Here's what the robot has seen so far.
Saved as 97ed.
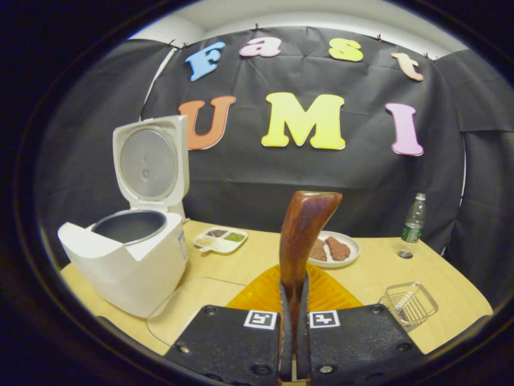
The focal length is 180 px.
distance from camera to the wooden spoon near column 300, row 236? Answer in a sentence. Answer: The camera is 8.3 centimeters from the wooden spoon near column 300, row 236.
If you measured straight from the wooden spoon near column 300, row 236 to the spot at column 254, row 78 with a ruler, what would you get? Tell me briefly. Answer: Best guess: 85.9 centimeters.
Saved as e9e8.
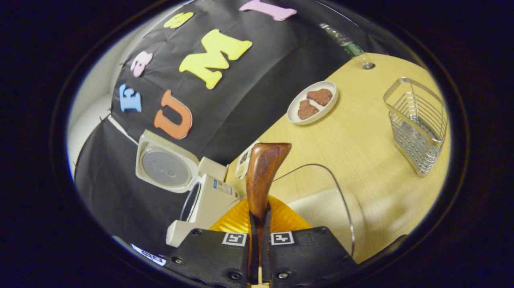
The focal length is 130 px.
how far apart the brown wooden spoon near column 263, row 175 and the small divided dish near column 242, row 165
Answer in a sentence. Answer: I'd say 49.3 centimeters.
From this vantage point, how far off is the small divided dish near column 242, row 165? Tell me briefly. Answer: Estimated at 56.7 centimeters.
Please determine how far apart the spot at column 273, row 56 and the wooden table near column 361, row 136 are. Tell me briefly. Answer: About 51.2 centimeters.
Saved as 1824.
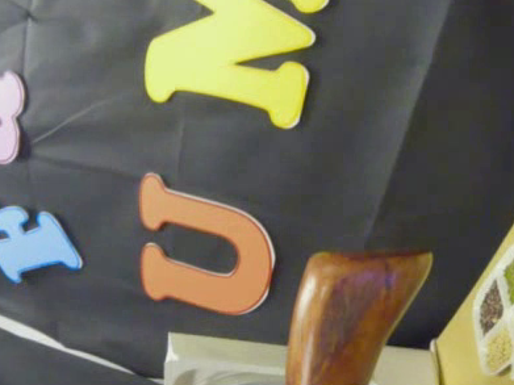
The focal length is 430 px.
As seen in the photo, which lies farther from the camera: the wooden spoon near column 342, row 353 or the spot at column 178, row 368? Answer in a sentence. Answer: The spot at column 178, row 368 is the more distant one.
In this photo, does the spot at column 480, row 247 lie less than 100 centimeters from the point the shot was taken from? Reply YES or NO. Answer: YES
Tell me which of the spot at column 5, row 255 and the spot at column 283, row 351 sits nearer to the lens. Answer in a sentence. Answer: That's the spot at column 283, row 351.
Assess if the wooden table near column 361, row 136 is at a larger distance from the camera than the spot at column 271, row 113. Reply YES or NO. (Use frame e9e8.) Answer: NO
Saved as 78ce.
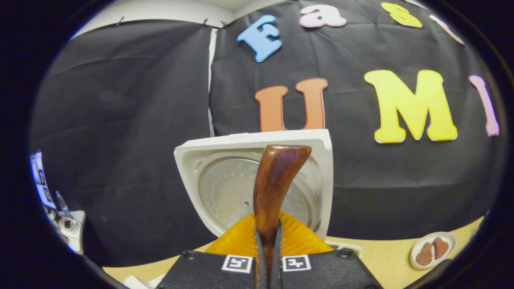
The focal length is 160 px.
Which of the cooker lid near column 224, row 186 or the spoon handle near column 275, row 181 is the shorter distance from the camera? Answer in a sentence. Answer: That would be the spoon handle.
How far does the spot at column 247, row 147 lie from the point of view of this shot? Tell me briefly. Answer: Around 14.4 centimeters.
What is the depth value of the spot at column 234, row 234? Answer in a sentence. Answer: It's about 9.2 centimeters away.
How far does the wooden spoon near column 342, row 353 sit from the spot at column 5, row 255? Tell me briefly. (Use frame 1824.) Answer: Around 109.9 centimeters, point to point.
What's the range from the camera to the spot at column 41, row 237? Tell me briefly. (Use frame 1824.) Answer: Approximately 88.0 centimeters.
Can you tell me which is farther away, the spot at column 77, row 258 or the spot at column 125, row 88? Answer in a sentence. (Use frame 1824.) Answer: The spot at column 77, row 258 is deeper.
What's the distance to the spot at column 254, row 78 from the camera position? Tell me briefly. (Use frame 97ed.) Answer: Estimated at 65.0 centimeters.
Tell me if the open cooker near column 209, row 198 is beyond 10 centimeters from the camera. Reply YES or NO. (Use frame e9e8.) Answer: YES
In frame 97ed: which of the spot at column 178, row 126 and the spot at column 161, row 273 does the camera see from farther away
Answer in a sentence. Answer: The spot at column 178, row 126 is farther.
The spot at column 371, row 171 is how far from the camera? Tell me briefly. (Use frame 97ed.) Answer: Roughly 57.8 centimeters.
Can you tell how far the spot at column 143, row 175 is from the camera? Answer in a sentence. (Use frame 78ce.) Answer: Its depth is about 57.0 centimeters.
